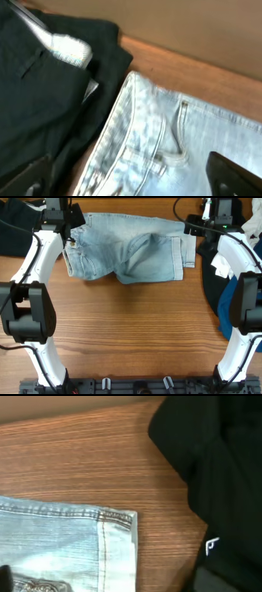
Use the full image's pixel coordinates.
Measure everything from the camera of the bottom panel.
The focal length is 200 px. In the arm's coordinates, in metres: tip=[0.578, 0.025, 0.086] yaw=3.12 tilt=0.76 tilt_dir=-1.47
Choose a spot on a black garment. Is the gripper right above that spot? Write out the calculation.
Black garment: pixel (244, 475)
Spot straight below the gripper: (119, 573)
Error right in the picture ≈ 0.100 m
Error up in the picture ≈ 0.074 m
Picture right, in the arm's axes = (cos(yaw), sin(yaw)) = (cos(3.12), sin(3.12)) = (-1.000, 0.022)
Picture up, in the arm's axes = (-sin(yaw), cos(yaw)) = (-0.022, -1.000)
Move = error right · picture right + error up · picture up = 0.100 · (-1.000, 0.022) + 0.074 · (-0.022, -1.000) = (-0.102, -0.072) m
Target = tip + move = (0.578, 0.025) + (-0.102, -0.072) = (0.476, -0.047) m
Length of the move = √((-0.102)² + (-0.072)²) = 0.125 m
Lined up (within 0.02 m)? 0.125 ≥ 0.02, so no
